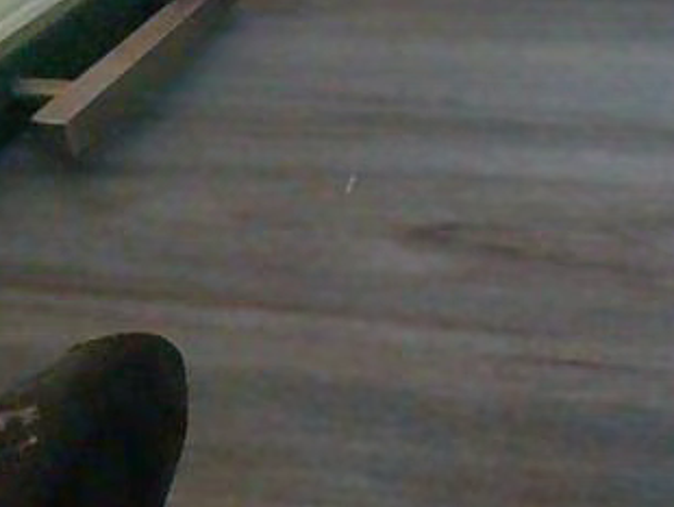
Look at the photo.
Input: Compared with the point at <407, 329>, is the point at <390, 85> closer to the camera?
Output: No
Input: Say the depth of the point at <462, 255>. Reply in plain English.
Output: Maybe 217 mm.
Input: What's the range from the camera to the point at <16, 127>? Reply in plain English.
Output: Its depth is about 271 mm.
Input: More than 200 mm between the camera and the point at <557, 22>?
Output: Yes
